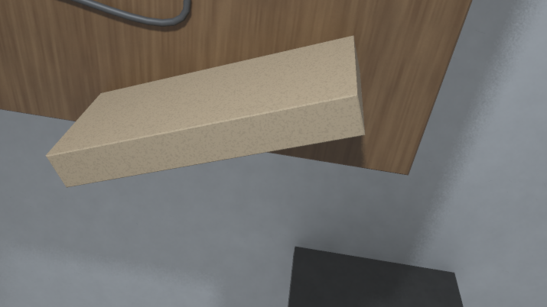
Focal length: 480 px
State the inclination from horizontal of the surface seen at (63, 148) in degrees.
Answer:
89
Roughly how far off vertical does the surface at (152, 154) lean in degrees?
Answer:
90
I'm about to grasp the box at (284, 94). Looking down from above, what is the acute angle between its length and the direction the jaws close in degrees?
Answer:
15
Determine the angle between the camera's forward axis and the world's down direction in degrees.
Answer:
34
